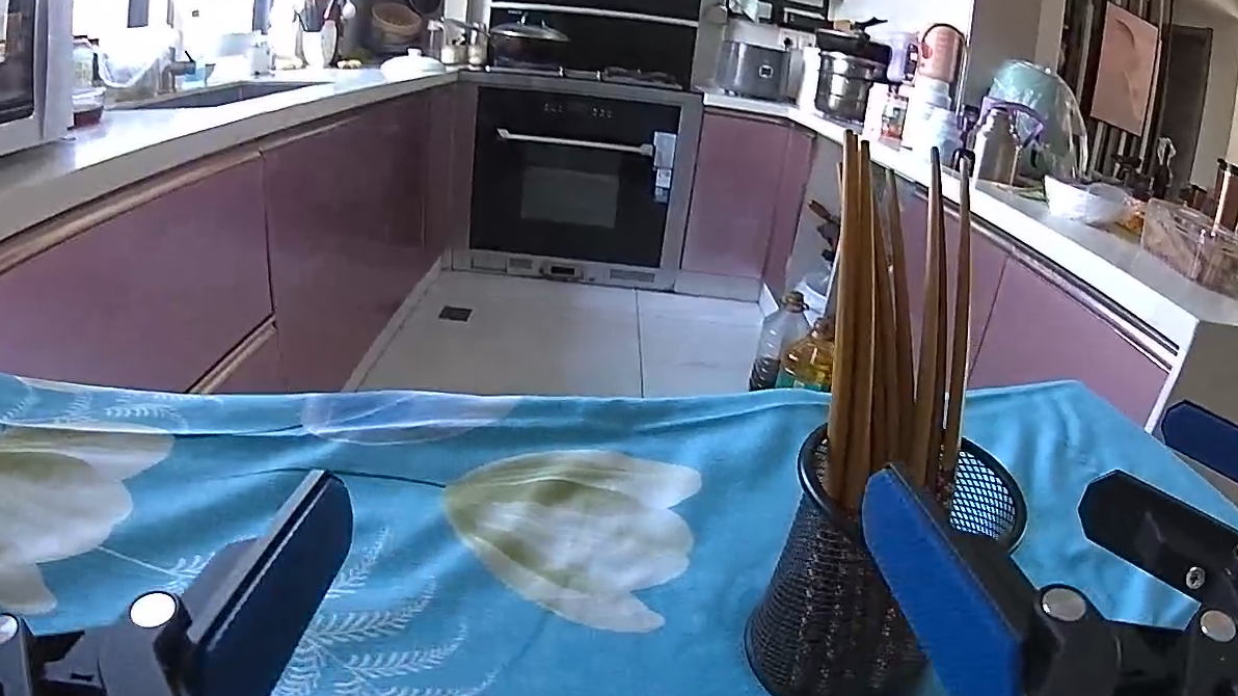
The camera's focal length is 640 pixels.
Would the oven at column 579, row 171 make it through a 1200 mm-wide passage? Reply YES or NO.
YES

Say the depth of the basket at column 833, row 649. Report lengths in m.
0.194 m

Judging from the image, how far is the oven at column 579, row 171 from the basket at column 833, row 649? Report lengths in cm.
223.9 cm

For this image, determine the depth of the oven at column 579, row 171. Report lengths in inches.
92.5 in

